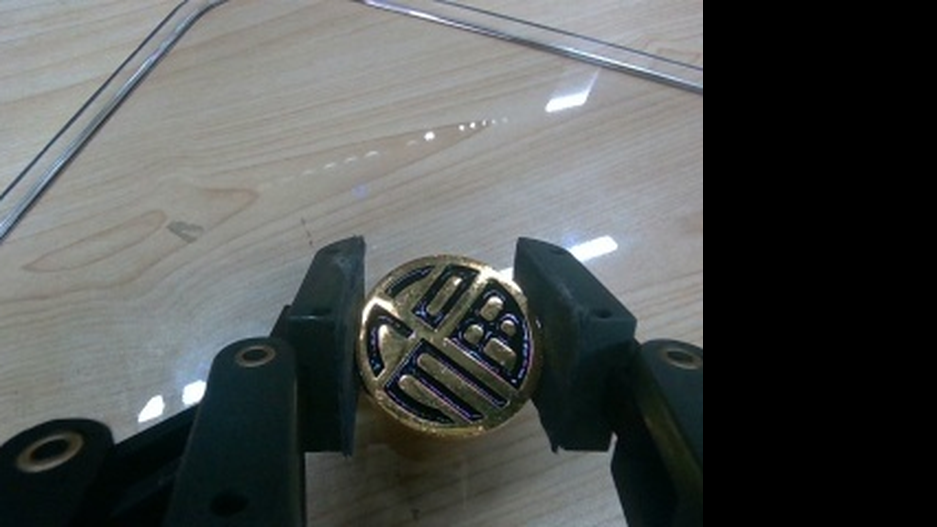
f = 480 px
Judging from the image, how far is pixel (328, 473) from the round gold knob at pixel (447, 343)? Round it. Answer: 2 inches
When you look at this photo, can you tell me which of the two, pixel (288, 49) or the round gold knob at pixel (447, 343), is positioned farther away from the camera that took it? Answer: pixel (288, 49)
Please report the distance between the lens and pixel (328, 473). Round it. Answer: 4 inches
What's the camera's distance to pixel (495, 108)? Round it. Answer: 6 inches
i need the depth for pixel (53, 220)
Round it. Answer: 5 inches
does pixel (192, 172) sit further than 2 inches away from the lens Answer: yes
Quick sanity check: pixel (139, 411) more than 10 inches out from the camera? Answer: no
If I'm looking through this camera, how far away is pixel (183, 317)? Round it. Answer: 5 inches
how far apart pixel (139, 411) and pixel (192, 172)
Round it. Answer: 3 inches
